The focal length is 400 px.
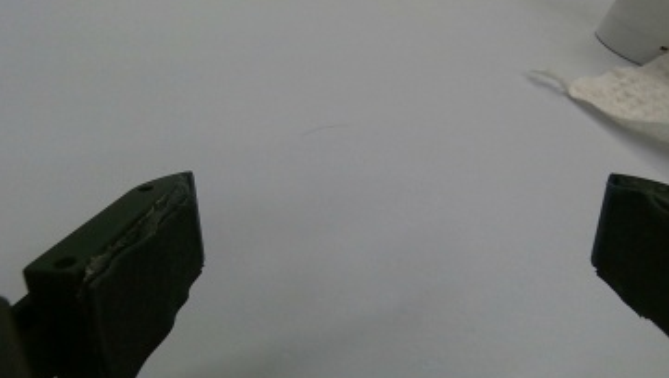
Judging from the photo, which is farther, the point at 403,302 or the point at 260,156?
the point at 260,156

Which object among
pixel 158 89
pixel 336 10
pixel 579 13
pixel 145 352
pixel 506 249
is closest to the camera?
pixel 145 352

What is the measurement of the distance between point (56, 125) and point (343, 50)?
0.546 feet

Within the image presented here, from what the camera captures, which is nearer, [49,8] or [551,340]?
[551,340]

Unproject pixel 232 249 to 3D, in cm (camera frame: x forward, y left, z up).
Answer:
(15.3, 3.8, -2.2)

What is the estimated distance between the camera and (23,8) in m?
0.227

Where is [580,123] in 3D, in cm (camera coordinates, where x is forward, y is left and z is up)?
(26.6, -17.0, 4.5)

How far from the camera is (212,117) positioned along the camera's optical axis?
7.80 inches

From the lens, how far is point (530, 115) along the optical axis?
0.259m

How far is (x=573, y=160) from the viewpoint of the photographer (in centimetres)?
23.5

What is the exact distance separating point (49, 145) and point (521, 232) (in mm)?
209

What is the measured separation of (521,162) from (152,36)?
0.733ft

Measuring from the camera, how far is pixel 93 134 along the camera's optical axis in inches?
6.93

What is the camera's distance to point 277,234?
6.33 inches

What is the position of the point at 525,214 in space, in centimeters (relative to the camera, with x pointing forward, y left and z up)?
(19.6, -9.5, -1.2)

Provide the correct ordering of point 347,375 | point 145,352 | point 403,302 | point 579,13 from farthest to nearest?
point 579,13
point 403,302
point 347,375
point 145,352

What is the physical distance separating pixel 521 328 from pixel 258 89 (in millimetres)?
171

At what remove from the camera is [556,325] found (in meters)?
0.157

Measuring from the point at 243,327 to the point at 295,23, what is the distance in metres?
0.215

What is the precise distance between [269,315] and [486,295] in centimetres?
8.6

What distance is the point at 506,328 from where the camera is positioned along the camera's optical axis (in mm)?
152

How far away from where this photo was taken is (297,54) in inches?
9.91

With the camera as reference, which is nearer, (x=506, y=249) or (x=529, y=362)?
(x=529, y=362)
